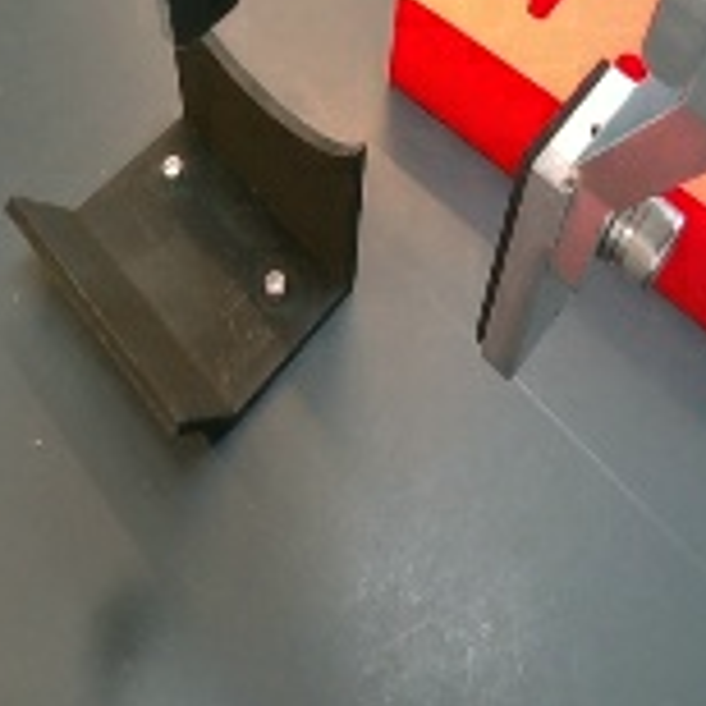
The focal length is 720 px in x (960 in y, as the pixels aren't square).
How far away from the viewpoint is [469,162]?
1.251 ft

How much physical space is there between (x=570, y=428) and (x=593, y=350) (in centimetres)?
3.4

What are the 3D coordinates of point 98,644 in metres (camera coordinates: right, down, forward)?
(-0.098, 0.084, 0.276)

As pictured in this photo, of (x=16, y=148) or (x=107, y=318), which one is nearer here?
(x=107, y=318)

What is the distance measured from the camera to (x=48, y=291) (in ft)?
1.098

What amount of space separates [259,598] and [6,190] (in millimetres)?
208

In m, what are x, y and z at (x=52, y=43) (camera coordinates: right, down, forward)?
(-0.176, -0.136, 0.399)

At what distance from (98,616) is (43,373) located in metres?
0.090

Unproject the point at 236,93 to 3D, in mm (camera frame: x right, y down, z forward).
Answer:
(-54, -89, 321)

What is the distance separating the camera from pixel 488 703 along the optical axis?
0.279 meters

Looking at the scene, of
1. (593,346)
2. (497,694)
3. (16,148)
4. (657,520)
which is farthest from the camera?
(16,148)

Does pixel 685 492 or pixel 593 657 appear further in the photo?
pixel 685 492

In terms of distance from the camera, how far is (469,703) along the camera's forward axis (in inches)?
10.95

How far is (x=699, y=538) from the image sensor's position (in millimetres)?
309

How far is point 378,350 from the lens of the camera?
0.334 meters

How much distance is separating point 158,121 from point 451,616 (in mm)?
243

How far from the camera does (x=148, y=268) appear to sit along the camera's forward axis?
0.335 m

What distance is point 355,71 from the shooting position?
404 millimetres

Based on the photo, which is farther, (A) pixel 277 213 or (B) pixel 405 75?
(B) pixel 405 75

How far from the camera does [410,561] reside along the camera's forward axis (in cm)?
29.7

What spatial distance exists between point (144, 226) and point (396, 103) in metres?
0.149

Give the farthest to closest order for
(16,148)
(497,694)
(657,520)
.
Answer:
(16,148)
(657,520)
(497,694)

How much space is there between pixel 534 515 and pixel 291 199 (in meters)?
0.149
